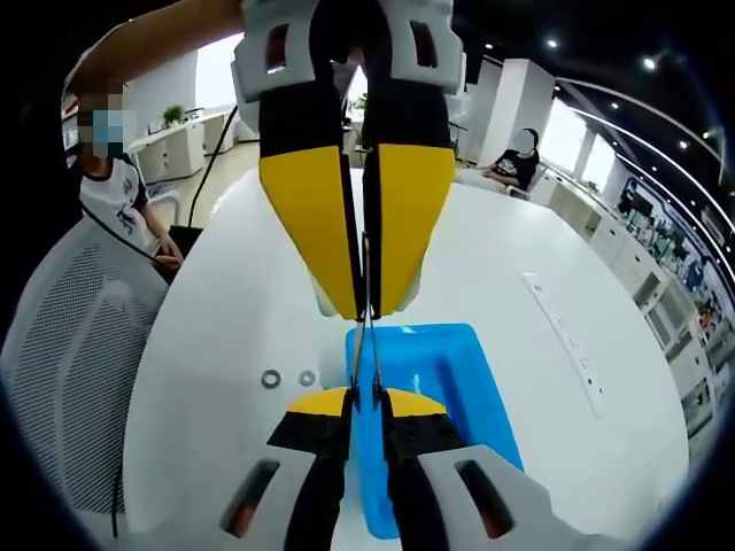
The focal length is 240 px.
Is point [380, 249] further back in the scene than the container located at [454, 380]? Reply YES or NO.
NO
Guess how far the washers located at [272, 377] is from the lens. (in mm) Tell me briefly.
Around 204 mm.
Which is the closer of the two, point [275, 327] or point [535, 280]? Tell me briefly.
Looks like point [275, 327].
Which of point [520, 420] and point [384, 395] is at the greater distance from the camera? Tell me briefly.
It would be point [520, 420].
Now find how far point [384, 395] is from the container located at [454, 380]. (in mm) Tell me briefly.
~159 mm
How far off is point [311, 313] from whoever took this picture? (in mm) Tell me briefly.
268 mm or so.
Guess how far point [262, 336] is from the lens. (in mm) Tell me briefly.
I'd estimate 234 mm.
